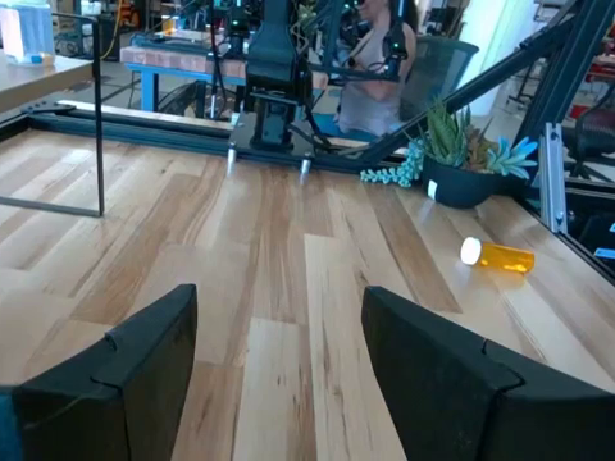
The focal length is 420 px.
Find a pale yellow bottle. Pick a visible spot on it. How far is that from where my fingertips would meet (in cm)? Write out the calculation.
Where the fingertips would meet: pixel (288, 306), depth ≈ 11.0 cm
Pale yellow bottle: pixel (482, 254), depth ≈ 41.6 cm
Ahead = object depth − fingertip depth = 41.6 − 11.0 = 30.6 cm
Right of the fingertips ≈ 22.4 cm
Down from the fingertips ≈ 0.1 cm
Straight-line distance = √(ahead² + right² + down²) = √(30.6² + 22.4² + 0.1²) = 37.9 cm
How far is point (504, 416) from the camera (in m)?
0.06
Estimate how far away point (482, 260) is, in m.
0.42
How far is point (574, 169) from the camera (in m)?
3.29
